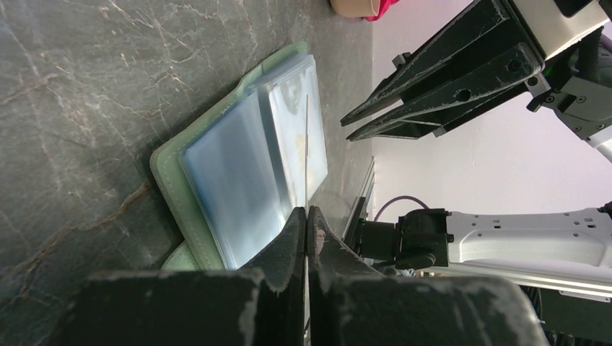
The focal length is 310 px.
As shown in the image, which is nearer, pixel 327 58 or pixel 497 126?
pixel 327 58

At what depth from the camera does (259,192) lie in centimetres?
17.2

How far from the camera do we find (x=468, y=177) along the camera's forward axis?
0.735 meters

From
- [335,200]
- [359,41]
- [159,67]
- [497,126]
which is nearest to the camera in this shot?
[159,67]

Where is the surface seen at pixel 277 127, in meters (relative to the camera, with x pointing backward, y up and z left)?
(-0.177, 0.026, 0.019)

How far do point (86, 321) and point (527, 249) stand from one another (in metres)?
0.508

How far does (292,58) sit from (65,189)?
0.156 m

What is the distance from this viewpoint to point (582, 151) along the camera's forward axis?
2.127 feet

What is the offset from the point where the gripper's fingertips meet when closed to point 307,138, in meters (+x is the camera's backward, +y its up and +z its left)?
(-0.060, 0.042, 0.001)

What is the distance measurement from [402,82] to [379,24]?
0.515 m

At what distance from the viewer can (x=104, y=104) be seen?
9.2 cm

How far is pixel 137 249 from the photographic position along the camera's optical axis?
10.6 cm

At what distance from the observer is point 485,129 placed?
0.685m

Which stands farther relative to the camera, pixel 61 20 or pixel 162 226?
pixel 162 226

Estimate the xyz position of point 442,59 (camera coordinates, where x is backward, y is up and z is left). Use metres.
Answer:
(-0.215, 0.080, -0.091)

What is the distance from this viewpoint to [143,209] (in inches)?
4.25

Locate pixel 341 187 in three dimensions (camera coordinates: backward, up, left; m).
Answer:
(-0.421, -0.019, -0.040)

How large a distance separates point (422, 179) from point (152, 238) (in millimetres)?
737

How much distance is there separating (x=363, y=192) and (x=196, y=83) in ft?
1.742

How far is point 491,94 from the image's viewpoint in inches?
8.12

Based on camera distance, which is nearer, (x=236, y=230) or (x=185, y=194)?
(x=185, y=194)

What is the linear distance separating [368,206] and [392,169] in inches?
5.61

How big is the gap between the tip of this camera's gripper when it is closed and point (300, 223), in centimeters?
3.3

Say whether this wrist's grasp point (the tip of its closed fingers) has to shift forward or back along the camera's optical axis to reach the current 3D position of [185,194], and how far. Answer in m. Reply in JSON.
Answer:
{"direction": "back", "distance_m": 0.030}

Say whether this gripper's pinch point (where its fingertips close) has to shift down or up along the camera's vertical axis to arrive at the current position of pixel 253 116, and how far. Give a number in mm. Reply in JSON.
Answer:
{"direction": "up", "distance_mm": 48}

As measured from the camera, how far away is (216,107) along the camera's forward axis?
0.457 feet

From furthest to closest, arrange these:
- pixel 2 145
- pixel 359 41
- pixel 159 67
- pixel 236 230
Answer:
pixel 359 41 > pixel 236 230 > pixel 159 67 > pixel 2 145
